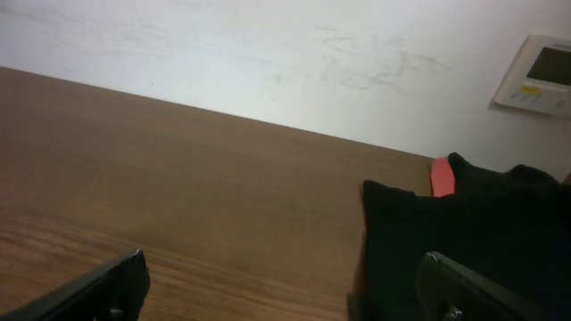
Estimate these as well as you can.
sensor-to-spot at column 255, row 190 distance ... 416 mm
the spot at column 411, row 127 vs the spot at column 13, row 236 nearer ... the spot at column 13, row 236
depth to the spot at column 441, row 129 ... 596 mm
